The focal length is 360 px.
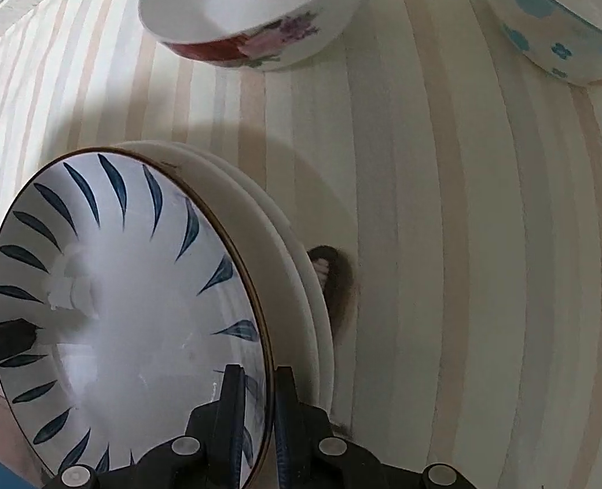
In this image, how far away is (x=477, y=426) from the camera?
0.429ft

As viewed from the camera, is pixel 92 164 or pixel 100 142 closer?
pixel 92 164

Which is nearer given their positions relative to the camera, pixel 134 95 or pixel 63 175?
pixel 63 175

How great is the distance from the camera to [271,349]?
10.0 centimetres

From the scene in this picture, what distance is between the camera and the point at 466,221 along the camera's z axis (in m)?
0.144

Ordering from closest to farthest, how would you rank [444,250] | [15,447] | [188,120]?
[444,250] < [188,120] < [15,447]

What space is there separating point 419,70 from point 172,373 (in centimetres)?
18.6

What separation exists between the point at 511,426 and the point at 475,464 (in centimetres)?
2.4

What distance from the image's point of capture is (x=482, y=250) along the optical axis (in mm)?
141

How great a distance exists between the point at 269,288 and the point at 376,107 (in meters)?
0.106

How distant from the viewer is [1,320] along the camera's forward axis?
0.473 ft

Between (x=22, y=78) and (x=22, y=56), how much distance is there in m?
0.044

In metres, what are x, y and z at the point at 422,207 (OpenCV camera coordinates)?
(0.054, -0.017, 0.150)

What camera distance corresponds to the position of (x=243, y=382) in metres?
0.098

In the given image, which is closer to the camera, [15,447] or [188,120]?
[188,120]

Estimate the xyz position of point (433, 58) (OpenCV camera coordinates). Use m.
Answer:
(0.069, -0.095, 0.154)

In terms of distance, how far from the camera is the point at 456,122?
149mm

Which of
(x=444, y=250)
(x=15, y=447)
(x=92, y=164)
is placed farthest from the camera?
(x=15, y=447)

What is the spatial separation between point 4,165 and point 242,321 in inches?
11.98

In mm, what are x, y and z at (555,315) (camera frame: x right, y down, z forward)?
(116, 27, 128)

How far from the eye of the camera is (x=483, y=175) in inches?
5.65

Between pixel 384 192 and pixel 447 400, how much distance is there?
9.6cm

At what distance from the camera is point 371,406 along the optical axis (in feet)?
0.475
